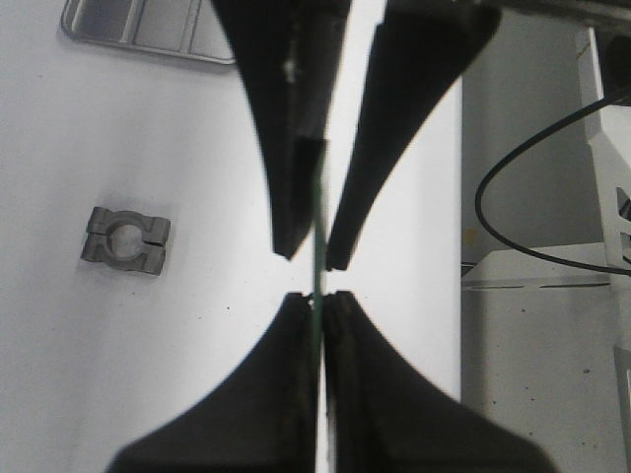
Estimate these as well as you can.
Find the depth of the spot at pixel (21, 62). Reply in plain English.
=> Close to 14.5 in.
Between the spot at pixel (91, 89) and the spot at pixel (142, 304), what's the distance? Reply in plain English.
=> Somewhere around 6.7 in.
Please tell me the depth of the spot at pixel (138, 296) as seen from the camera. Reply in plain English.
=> Estimated at 12.9 in.
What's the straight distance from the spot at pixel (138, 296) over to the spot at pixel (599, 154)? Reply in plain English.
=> Around 14.9 in.
